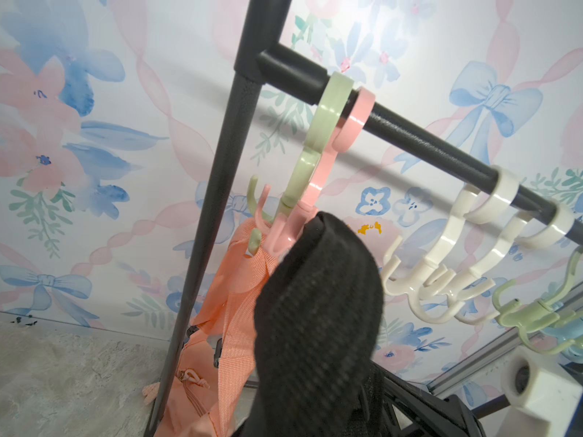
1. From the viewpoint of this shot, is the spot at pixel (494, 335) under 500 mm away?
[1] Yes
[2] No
2
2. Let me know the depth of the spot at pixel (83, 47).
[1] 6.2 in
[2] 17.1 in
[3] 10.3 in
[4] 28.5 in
3
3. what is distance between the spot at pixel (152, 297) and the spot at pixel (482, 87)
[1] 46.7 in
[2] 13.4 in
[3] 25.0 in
3
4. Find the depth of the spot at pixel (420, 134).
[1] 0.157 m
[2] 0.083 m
1
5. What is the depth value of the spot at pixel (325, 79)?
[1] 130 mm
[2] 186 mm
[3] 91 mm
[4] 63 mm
1
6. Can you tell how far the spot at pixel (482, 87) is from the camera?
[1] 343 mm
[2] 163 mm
1
